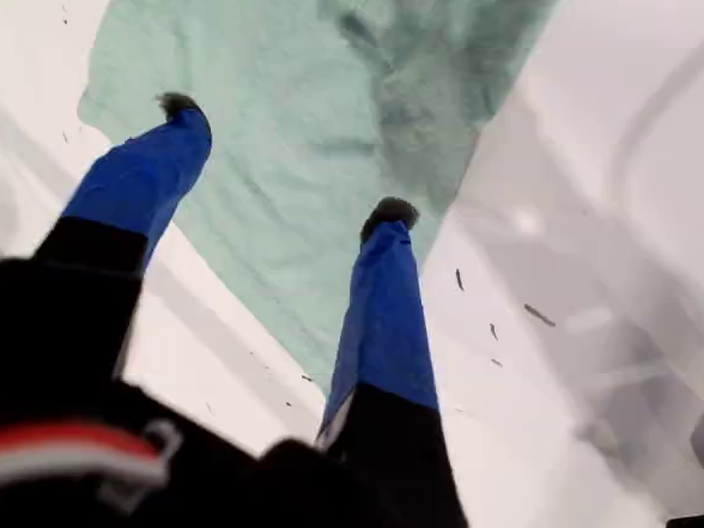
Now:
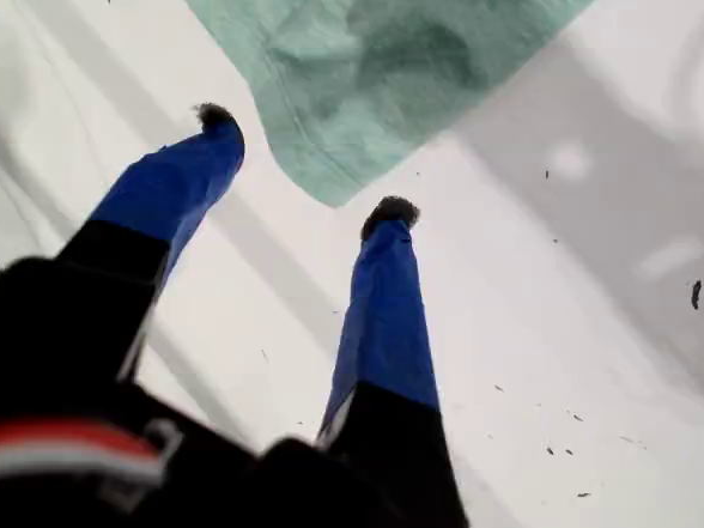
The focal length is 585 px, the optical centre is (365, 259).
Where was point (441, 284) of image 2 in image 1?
[308, 294]
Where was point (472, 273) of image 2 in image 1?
[326, 279]
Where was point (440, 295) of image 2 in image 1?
[310, 304]
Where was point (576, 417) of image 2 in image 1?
hidden
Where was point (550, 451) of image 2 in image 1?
hidden
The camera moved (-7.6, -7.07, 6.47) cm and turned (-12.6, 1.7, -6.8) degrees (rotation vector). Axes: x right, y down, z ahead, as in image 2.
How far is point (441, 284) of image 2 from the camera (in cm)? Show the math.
In image 1: (308, 294)
Lens distortion: small
With the camera's turn undone = (308, 294) rotated by (12.6, -1.7, 6.8) degrees = (293, 156)
Parallax in x = 293 - 441 = -148 px
Pixels from centre = 293 - 365 = -72 px
Depth = (focal length × move right - pixels from centre × move ahead) / parallax = (585 × (-7.6) - (-72) × 6.47) / (-148) = (-4446 - (-465.84)) / (-148) = -3980.16 / (-148) = 26.9 cm
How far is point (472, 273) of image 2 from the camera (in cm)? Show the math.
In image 1: (326, 279)
Lens distortion: small
With the camera's turn undone = (326, 279) rotated by (12.6, -1.7, 6.8) degrees = (313, 143)
Parallax in x = 313 - 472 = -159 px
Pixels from centre = 313 - 365 = -52 px
Depth = (focal length × move right - pixels from centre × move ahead) / parallax = (585 × (-7.6) - (-52) × 6.47) / (-159) = (-4446 - (-336.44)) / (-159) = -4109.56 / (-159) = 25.8 cm
